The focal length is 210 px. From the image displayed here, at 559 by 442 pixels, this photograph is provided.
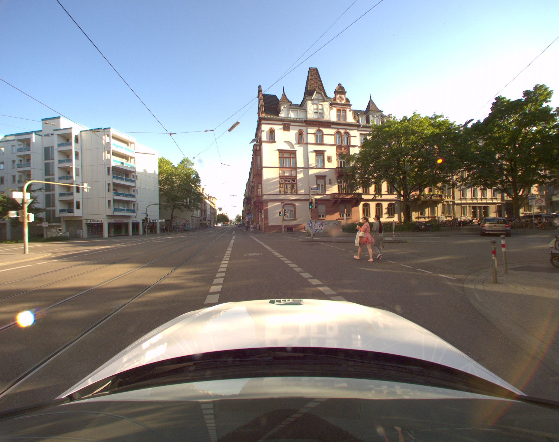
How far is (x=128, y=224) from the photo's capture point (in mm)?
39587

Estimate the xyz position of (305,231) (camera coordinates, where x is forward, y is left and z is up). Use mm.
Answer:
(28461, -3018, -1605)

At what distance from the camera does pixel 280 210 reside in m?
31.4

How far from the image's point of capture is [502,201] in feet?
134

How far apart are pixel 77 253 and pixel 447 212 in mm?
50000

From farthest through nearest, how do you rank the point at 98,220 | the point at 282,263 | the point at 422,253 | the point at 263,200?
1. the point at 98,220
2. the point at 263,200
3. the point at 422,253
4. the point at 282,263

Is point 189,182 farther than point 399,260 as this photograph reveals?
Yes

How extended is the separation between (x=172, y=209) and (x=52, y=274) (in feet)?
195

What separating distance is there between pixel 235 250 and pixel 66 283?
663 cm

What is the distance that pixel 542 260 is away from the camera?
292 inches

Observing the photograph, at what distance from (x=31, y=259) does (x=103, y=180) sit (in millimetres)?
30207

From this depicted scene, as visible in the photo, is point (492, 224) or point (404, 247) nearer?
point (404, 247)

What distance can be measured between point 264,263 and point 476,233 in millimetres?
21794

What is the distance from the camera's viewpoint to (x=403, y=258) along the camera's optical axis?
8.38 m

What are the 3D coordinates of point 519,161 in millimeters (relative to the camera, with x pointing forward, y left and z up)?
(22237, -25060, 6160)

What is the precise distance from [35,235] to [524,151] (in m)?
72.5

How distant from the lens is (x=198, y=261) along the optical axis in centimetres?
877

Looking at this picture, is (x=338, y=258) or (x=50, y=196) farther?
(x=50, y=196)

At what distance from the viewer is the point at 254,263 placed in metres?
7.68

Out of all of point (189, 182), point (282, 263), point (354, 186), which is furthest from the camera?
point (189, 182)

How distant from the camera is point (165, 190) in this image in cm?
5342

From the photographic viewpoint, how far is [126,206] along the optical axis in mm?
39749

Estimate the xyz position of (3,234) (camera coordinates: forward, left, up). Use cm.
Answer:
(3949, 5281, -275)
